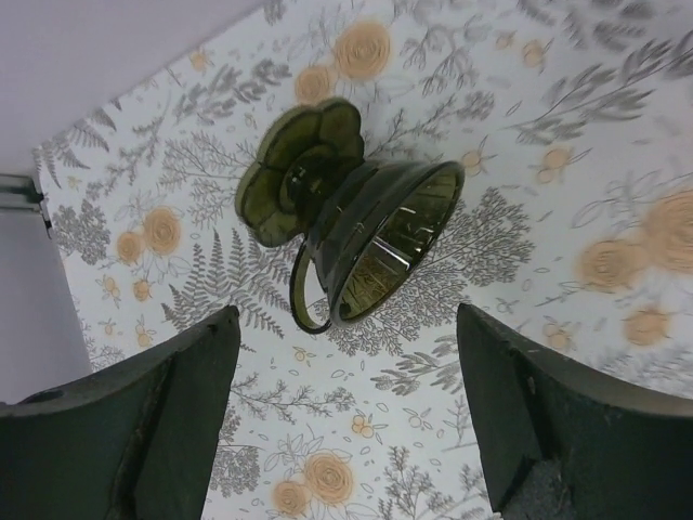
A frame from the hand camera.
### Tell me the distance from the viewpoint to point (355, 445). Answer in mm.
~303 mm

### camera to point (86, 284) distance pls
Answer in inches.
~15.5 in

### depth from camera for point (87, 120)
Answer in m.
~0.378 m

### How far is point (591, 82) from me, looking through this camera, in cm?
~23.4 cm

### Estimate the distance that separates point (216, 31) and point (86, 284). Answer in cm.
~25.5 cm

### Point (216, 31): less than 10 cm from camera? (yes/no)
no

